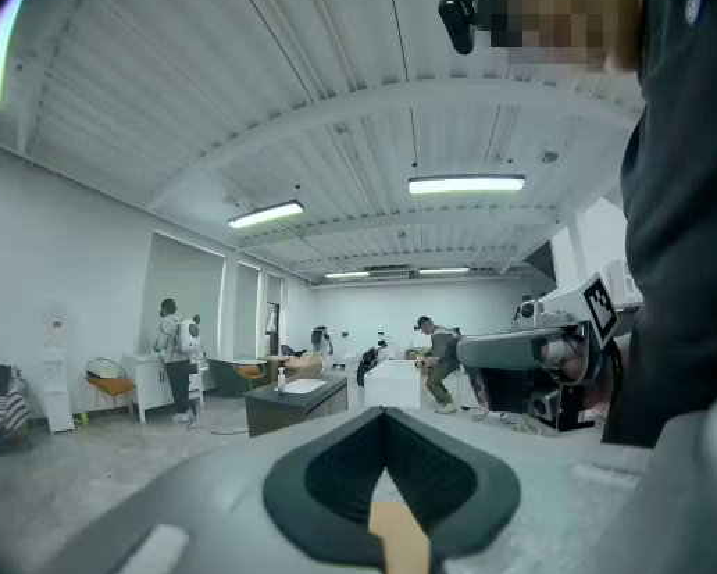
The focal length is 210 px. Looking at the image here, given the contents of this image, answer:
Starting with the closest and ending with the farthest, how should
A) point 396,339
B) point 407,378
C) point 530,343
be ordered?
point 530,343
point 407,378
point 396,339

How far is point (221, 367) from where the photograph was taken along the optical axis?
290.2 cm

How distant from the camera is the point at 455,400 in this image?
2.767 m

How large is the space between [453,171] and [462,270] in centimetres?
292.6

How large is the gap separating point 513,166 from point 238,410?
15.087ft

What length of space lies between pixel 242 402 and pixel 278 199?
3046mm

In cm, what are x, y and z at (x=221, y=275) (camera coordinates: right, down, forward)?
(-266.5, -24.9, 376.7)

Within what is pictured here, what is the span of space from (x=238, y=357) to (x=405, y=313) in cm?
397.3

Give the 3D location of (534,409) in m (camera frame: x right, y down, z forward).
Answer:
(0.174, 0.121, 0.146)

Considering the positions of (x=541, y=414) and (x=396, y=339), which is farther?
(x=396, y=339)

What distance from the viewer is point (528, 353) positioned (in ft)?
0.404

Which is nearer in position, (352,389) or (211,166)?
(211,166)

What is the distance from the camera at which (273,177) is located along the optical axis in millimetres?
2252

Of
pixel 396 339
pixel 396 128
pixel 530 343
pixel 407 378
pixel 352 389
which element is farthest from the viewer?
pixel 396 339

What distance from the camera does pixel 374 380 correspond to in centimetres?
254.0

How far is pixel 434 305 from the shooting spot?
16.385ft

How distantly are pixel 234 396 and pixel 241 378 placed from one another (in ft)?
1.558

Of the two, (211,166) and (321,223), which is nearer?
(211,166)

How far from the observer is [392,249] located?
14.464 ft

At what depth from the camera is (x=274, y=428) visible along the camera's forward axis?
1118 mm

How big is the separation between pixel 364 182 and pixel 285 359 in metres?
3.673

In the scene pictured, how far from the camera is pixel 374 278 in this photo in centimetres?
527.5

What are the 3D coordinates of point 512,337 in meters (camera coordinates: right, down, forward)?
(0.113, 0.036, 0.127)
